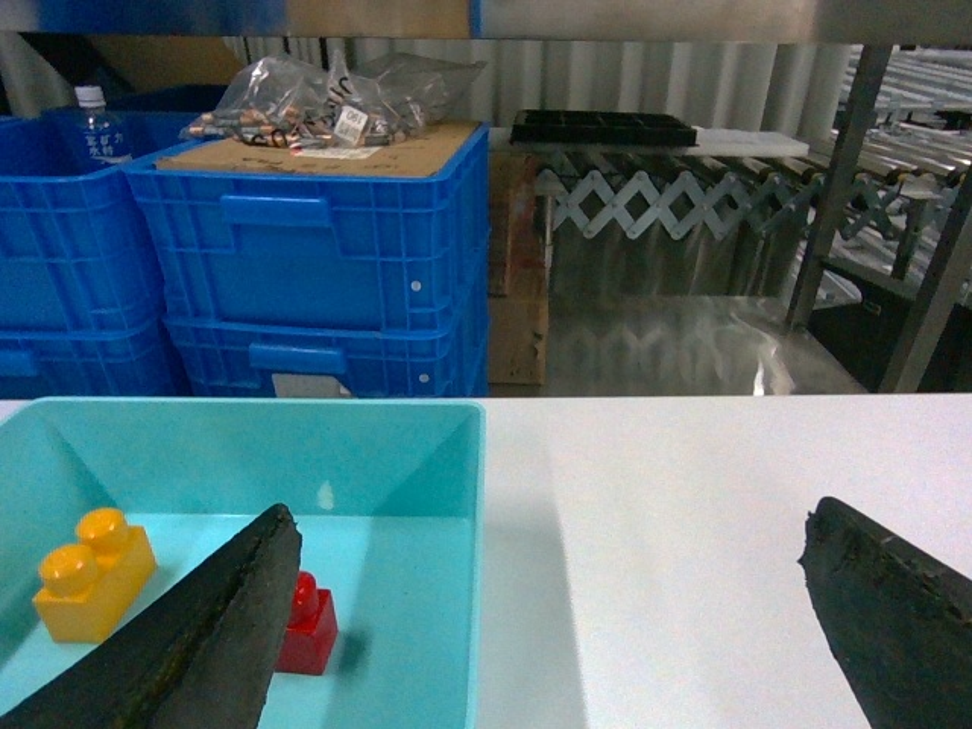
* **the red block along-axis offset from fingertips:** 13.8 centimeters
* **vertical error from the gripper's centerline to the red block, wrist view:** down: 21.1 centimeters
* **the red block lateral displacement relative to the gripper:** left: 10.9 centimeters
